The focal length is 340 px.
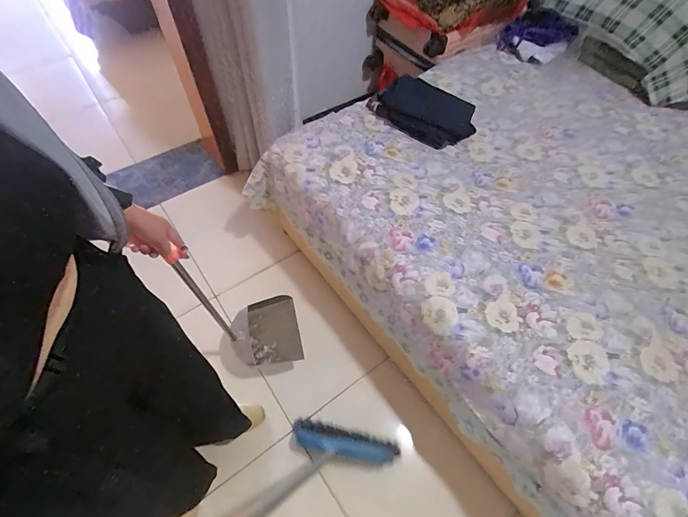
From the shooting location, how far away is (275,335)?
4.040 ft

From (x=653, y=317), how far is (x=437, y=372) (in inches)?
22.76

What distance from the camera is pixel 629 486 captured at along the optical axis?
0.695 m

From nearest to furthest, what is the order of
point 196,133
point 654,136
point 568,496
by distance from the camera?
point 568,496 < point 654,136 < point 196,133

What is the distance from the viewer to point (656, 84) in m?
1.372

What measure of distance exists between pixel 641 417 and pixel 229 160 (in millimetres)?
1812

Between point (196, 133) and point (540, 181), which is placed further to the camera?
point (196, 133)

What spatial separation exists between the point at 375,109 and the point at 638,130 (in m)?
0.995

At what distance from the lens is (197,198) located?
5.391 ft

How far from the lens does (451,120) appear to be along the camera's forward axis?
1173 mm

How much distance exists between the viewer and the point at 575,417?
0.759m

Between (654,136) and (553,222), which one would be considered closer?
(553,222)

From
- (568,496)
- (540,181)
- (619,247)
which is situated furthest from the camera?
(540,181)

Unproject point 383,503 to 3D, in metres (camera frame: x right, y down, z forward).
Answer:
(0.131, 0.804, 1.134)

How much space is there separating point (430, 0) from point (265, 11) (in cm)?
63.3

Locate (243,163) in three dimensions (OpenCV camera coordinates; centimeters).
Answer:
(-49.9, -47.5, 171.7)

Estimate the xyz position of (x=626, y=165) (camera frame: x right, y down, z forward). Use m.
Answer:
(0.971, -0.319, 1.185)

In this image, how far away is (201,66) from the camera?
1.257 m

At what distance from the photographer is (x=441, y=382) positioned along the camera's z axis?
37.56 inches

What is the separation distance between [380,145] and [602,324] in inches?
32.19

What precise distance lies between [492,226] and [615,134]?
27.06 inches

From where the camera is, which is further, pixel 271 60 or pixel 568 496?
pixel 271 60

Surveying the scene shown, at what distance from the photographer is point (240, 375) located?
1.268 m
